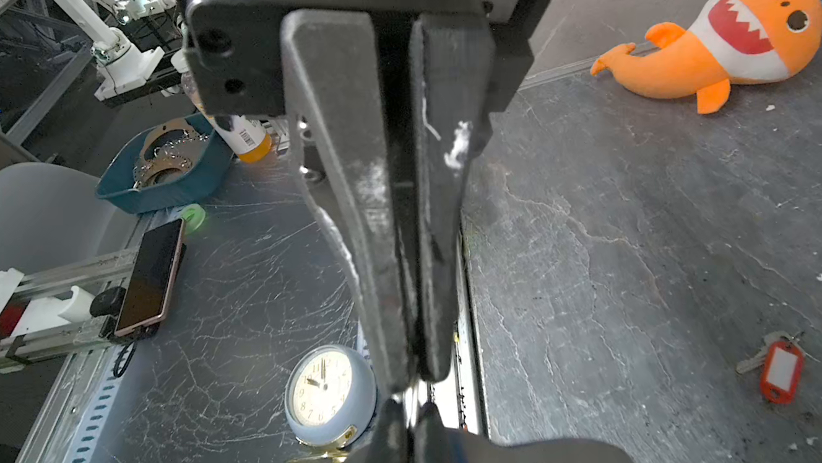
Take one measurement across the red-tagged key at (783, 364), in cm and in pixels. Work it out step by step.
Actual size ≈ 4.9 cm
Endpoints: (774, 403), (789, 341)
Apparent size = sqrt((789 - 774)^2 + (403 - 341)^2) = 64 px
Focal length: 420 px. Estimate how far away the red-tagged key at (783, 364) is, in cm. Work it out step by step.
Distance from the camera = focal length * actual size / apparent size = 420 * 4.9 / 64 = 32.2 cm
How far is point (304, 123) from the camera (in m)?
0.108
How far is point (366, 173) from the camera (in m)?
0.089
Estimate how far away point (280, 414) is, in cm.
44.7
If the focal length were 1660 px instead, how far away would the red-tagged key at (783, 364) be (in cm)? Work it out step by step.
Distance from the camera = focal length * actual size / apparent size = 1660 * 4.9 / 64 = 127.1 cm
